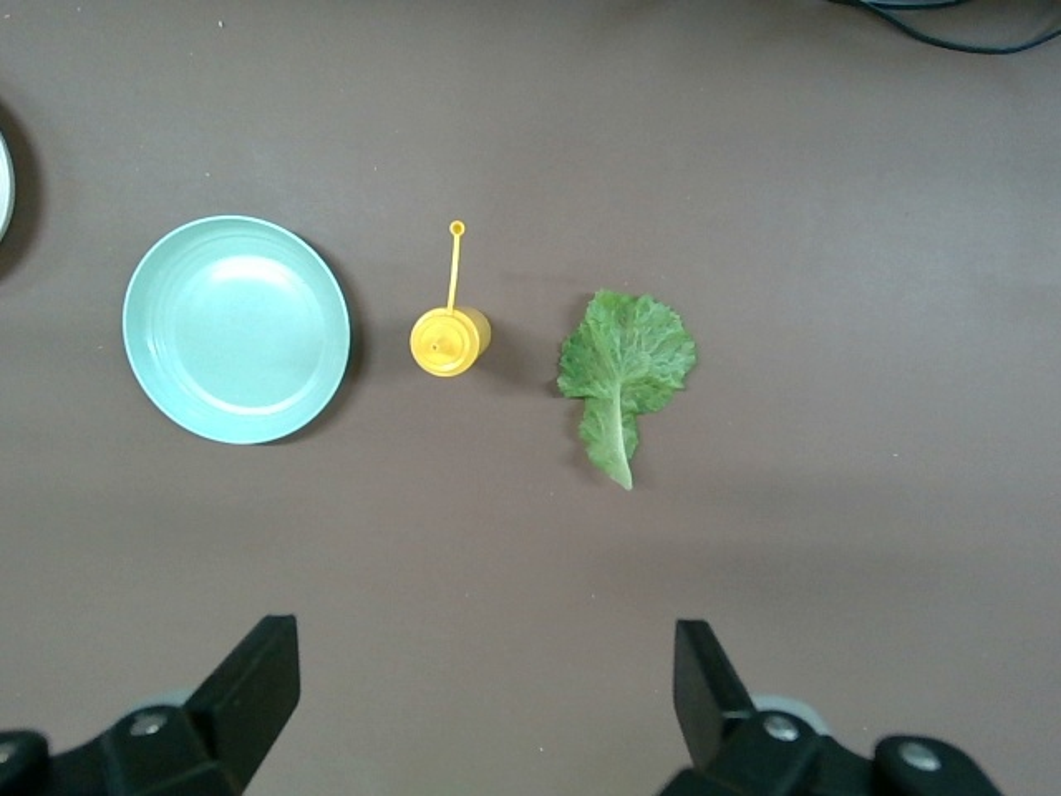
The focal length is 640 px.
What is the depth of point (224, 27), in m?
0.546
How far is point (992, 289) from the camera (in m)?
0.579
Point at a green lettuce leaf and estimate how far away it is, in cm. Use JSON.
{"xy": [627, 355], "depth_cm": 56.7}
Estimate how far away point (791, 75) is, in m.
0.554
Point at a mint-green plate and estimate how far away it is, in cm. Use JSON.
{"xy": [234, 319], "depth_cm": 57.3}
